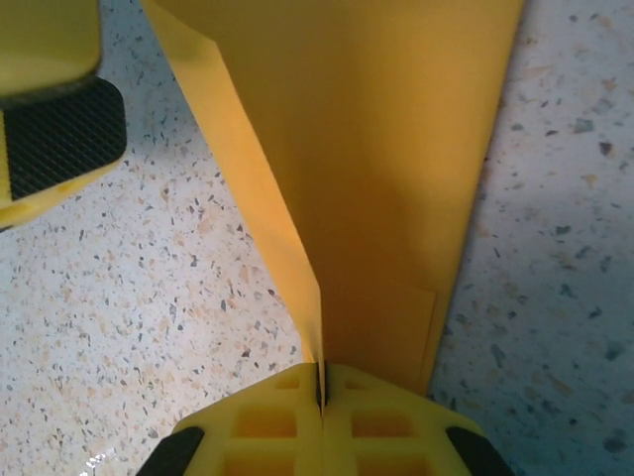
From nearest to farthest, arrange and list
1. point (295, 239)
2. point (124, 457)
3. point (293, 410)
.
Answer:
point (293, 410) → point (295, 239) → point (124, 457)

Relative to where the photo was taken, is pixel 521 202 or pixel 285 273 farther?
pixel 285 273

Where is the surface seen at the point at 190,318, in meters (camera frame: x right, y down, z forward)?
(-0.039, 0.024, 0.119)

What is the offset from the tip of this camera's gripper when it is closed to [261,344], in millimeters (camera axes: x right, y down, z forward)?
(-17, -6, 14)

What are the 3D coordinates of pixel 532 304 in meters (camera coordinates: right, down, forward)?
(0.043, 0.012, 0.077)

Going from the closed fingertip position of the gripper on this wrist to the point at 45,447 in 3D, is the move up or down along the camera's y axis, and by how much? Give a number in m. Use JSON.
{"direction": "down", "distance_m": 0.048}

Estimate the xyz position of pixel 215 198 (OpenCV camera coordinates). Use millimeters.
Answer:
(-31, -13, 115)

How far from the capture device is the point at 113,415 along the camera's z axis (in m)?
0.135

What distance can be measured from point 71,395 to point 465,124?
0.537 ft

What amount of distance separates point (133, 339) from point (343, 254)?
85 millimetres

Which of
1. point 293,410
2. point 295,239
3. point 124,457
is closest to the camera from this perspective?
point 293,410

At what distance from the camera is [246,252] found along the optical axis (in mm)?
110

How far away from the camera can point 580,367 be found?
0.073 meters

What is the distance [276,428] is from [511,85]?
82mm

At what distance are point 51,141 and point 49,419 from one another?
13.4 centimetres

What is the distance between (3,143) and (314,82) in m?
0.064

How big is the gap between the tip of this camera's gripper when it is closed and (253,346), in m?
0.025

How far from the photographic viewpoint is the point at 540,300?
0.249 ft

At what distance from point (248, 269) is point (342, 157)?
0.042 metres

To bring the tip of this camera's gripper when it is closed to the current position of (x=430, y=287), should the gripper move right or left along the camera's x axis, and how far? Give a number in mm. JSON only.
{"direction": "right", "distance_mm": 23}

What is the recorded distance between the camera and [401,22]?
85 millimetres

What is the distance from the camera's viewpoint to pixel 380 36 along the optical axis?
87 mm

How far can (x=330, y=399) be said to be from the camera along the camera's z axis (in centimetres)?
7.2

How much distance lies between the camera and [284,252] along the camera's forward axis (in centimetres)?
9.9

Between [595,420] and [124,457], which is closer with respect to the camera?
[595,420]

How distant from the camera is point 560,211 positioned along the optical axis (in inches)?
2.94
